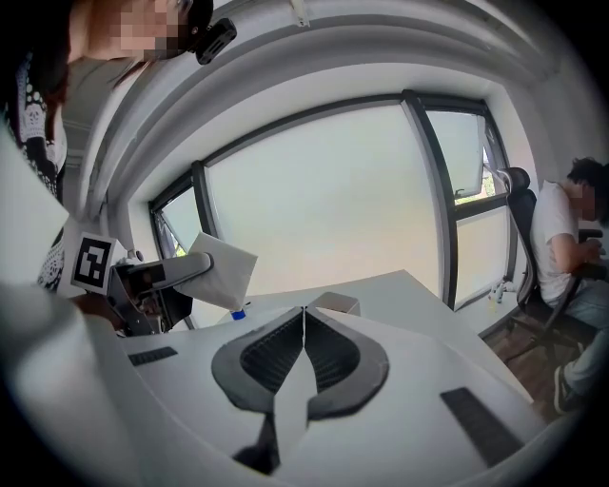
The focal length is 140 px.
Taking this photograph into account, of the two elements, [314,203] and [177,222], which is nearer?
[314,203]

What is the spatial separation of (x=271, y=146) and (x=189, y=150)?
600mm

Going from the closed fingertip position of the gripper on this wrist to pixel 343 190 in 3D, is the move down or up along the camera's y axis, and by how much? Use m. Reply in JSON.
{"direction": "up", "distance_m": 0.362}

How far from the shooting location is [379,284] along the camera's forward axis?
0.491m

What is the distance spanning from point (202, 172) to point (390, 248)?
4.979ft

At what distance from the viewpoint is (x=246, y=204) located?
989 mm

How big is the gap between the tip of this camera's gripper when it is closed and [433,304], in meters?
0.417

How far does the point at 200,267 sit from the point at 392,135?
3.820ft

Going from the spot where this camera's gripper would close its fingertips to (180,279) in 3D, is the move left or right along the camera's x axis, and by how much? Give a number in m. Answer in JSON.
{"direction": "left", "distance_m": 0.144}

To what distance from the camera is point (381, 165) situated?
788 millimetres

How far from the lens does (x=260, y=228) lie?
0.997m

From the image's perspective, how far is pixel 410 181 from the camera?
764 mm

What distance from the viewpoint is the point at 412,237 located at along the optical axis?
0.813 meters

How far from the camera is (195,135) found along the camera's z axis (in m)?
0.645

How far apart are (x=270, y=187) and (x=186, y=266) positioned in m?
0.891

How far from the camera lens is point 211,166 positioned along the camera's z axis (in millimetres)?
1004

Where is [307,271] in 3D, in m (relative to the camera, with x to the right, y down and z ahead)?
(0.015, 0.217, 0.978)

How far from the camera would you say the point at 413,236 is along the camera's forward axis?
0.811 meters

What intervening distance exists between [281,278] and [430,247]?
107.5 centimetres

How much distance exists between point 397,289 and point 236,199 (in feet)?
3.663

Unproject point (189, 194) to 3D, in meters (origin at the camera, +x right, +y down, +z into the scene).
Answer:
(-1.043, -0.411, 1.059)

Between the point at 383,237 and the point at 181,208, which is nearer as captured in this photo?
the point at 383,237

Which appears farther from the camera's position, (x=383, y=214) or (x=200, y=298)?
(x=383, y=214)

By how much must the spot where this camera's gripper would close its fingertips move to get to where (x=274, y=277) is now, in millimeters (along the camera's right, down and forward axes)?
(-224, 223, 927)

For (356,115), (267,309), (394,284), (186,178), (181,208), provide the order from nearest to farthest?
(394,284) → (267,309) → (356,115) → (186,178) → (181,208)

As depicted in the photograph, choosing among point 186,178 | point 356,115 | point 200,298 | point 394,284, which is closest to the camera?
point 200,298

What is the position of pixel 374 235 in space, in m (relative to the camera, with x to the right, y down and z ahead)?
(0.435, -0.030, 0.861)
